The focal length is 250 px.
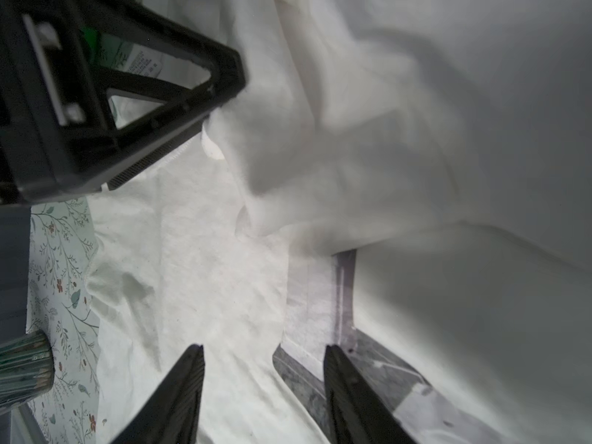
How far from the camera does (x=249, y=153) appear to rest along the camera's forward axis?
0.367 feet

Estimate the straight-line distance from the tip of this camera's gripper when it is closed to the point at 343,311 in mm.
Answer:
51

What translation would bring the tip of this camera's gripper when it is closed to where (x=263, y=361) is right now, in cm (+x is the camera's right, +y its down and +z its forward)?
(-0.7, 3.2, 5.8)

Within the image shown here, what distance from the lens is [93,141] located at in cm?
7.0

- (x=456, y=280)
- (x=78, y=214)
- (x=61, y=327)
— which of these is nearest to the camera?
(x=456, y=280)

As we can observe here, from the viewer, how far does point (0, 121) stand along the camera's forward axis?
5.7cm

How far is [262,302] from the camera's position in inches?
5.94

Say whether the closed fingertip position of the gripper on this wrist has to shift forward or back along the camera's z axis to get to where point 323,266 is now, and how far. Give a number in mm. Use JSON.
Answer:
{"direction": "forward", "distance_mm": 40}

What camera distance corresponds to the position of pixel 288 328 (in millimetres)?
144

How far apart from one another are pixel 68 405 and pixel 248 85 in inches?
17.31

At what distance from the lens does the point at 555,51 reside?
95mm

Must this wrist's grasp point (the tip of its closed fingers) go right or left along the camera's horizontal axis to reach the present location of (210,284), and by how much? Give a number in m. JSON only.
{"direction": "left", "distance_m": 0.047}

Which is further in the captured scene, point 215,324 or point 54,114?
point 215,324

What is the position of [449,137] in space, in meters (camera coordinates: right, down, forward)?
(0.060, -0.032, 0.107)

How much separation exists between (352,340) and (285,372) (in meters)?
0.047

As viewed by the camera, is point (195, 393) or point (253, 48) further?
point (253, 48)

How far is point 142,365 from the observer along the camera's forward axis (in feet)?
0.695

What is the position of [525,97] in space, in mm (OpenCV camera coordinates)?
(80, -41, 98)

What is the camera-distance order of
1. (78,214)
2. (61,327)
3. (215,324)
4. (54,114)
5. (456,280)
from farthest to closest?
(61,327) > (78,214) > (215,324) > (456,280) > (54,114)

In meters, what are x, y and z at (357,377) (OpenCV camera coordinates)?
(0.018, 0.044, 0.079)

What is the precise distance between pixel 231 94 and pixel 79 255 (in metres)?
0.295

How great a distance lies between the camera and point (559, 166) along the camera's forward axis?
0.096 m

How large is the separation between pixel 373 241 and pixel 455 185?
0.038 metres

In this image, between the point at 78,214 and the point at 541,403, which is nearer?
the point at 541,403

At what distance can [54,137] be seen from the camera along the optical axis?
0.203 feet

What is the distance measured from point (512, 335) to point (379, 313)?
0.045 meters
